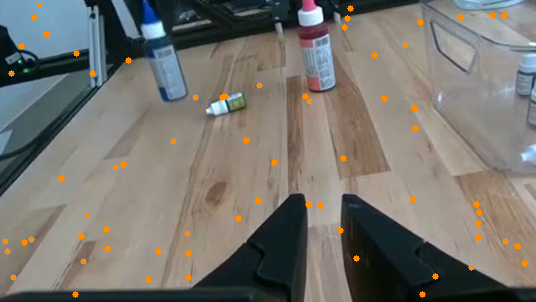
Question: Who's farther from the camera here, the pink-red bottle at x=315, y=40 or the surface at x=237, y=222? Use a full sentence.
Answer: Between the pink-red bottle at x=315, y=40 and the surface at x=237, y=222, the one lying at greater depth is the pink-red bottle at x=315, y=40.

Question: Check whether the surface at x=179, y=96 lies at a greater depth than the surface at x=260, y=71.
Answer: no

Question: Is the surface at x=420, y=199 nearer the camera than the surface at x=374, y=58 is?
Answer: yes

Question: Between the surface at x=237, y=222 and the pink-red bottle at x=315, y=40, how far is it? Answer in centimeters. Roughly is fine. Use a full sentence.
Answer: The segment joining the pink-red bottle at x=315, y=40 and the surface at x=237, y=222 has a length of 23 centimetres.

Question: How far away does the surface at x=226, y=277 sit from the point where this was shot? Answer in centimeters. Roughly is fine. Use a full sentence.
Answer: Seen from the camera, the surface at x=226, y=277 lies at a depth of 6 centimetres.

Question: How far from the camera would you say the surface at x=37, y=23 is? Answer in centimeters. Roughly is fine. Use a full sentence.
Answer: The surface at x=37, y=23 has a depth from the camera of 243 centimetres.

